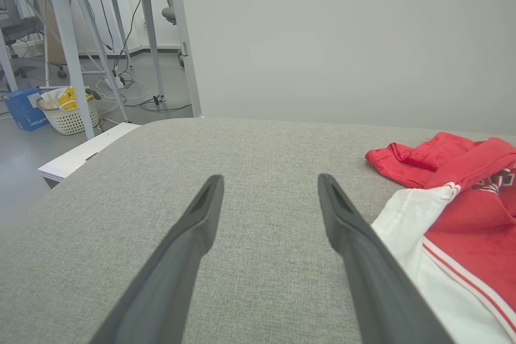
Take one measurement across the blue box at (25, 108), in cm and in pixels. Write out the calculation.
Actual size ≈ 21.6 cm
Edge pixels: (19, 89), (33, 130)
Size in the image = √((33 - 19)² + (130 - 89)²) = 43 px
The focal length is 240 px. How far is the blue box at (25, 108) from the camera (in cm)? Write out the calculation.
Depth = focal length · actual size / size in the image = 240 · 21.6 / 43 = 120.6 cm
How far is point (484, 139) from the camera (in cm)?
38.3
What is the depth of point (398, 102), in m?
0.613
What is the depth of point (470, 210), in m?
0.206
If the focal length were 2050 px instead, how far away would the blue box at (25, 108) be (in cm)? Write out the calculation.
Depth = focal length · actual size / size in the image = 2050 · 21.6 / 43 = 1029.8 cm
